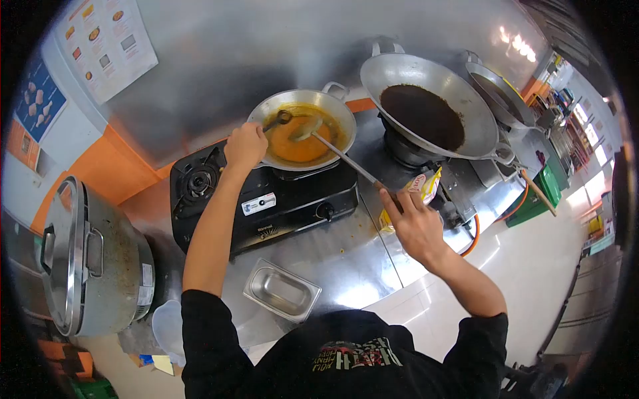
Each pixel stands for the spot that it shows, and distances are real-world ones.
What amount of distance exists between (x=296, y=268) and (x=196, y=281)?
0.348 m

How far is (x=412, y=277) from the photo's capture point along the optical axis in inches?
21.98

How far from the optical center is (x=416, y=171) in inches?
28.82

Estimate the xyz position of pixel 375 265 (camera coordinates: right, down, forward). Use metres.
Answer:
(0.173, 0.199, 0.570)

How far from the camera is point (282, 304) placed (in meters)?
0.499

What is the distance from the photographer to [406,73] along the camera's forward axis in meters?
0.633

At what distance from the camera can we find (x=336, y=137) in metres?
0.555

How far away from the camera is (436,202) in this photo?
687 mm

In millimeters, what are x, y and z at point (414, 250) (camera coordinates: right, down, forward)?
(153, 82, 290)

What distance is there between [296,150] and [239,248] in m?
0.327

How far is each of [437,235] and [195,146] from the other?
0.890 metres

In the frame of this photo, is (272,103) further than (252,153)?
Yes

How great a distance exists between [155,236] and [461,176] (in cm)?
127.0

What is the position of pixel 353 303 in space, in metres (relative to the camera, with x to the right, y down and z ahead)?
(0.102, 0.294, 0.517)

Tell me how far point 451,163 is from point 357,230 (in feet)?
1.606

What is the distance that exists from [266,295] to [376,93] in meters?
0.715

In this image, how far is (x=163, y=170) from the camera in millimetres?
706

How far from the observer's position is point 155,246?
23.54 inches

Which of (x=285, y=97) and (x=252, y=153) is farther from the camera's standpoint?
(x=285, y=97)

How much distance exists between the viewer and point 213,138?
0.745 metres
